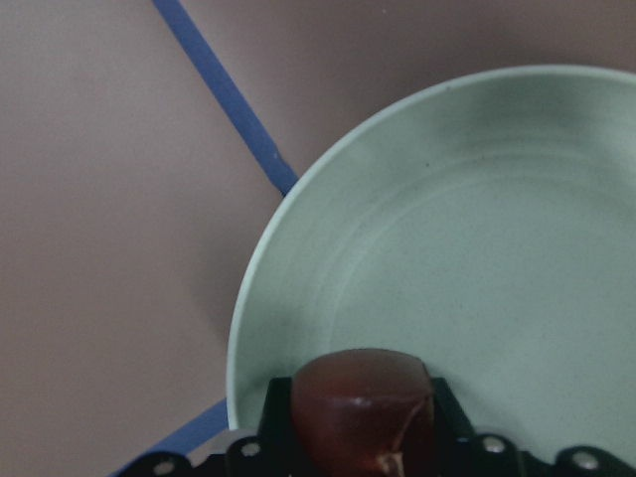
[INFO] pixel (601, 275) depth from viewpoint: 15.7 cm
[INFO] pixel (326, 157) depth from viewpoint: 15.3 cm
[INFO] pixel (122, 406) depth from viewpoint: 18.3 cm
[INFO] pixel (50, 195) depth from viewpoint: 19.8 cm
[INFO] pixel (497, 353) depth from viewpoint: 16.0 cm
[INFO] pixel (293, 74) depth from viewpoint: 18.6 cm
